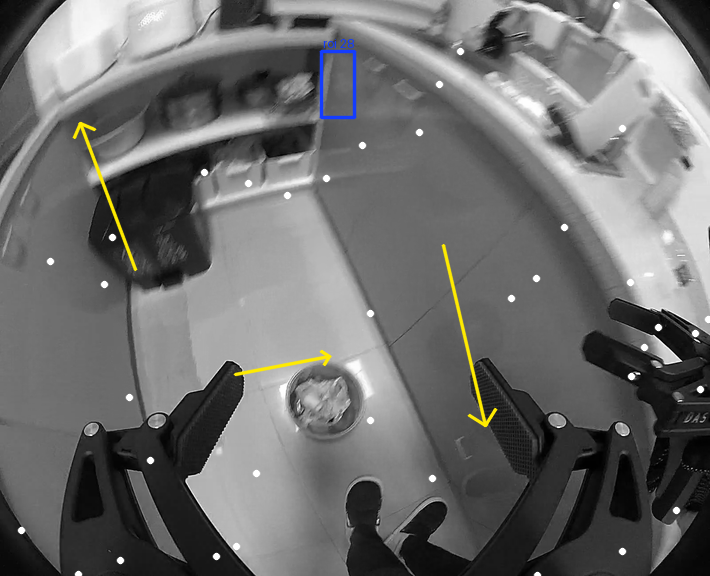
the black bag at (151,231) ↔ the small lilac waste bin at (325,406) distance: 30.2 inches.
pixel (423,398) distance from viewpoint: 31.4 inches.
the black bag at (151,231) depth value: 25.8 inches.
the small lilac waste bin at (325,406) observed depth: 30.1 inches.
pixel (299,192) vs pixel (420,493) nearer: Pixel (420,493).
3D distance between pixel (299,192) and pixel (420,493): 54.0 inches.
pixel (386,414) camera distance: 33.9 inches.
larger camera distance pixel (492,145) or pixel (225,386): Pixel (492,145).
